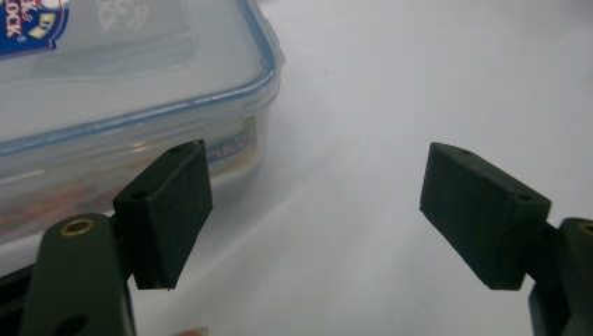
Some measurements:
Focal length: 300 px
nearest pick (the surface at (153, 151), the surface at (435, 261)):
The surface at (153, 151).
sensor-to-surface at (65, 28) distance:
108 mm.
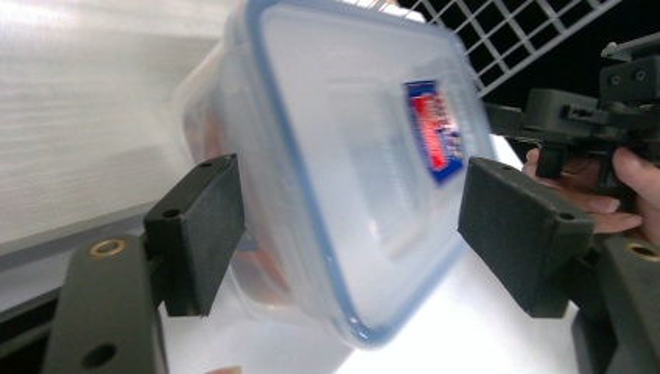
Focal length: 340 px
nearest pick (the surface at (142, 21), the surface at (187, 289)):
The surface at (187, 289).
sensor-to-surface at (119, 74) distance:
155 mm.
